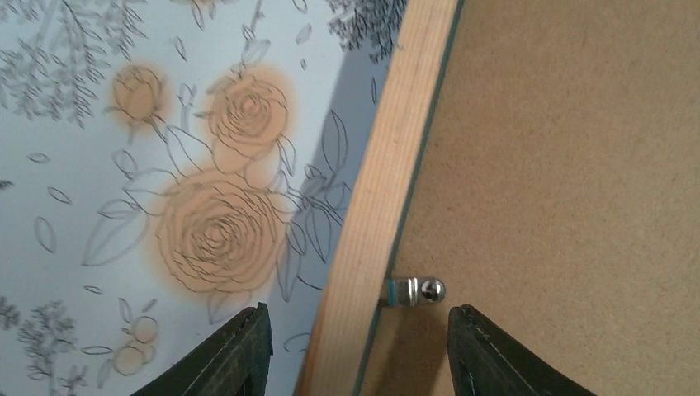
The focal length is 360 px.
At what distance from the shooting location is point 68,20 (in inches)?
4.99

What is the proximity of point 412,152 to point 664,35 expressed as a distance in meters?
0.09

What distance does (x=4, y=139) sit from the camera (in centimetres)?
12.1

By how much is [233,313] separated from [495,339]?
8.0cm

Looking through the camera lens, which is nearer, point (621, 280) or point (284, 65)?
point (621, 280)

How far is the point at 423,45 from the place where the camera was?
10.3cm

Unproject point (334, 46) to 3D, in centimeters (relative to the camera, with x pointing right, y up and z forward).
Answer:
(-0.6, 5.3, 12.4)

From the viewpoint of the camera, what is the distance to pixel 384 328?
104mm

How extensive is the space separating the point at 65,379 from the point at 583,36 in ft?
0.64

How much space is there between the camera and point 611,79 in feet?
0.36

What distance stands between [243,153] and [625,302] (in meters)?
0.12

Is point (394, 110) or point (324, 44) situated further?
point (324, 44)

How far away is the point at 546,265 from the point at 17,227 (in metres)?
0.17

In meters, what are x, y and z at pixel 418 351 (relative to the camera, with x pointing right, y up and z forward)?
(0.019, -0.045, 0.103)

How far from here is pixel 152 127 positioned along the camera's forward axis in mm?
121

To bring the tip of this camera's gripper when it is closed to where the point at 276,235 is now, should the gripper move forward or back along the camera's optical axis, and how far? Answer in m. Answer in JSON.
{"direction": "forward", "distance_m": 0.021}

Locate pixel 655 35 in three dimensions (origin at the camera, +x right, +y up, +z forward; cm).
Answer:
(9.6, 5.1, 11.2)

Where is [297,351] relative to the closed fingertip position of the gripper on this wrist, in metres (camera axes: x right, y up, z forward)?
(-0.019, -0.014, 0.017)

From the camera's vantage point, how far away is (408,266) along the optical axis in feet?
0.35

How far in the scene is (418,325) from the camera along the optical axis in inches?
4.09

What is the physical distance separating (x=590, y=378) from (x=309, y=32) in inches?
5.46

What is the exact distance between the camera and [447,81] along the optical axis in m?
0.11

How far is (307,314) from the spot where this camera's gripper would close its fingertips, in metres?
0.02

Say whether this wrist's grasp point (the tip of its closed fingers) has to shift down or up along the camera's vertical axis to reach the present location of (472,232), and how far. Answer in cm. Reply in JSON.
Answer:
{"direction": "up", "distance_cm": 2.4}
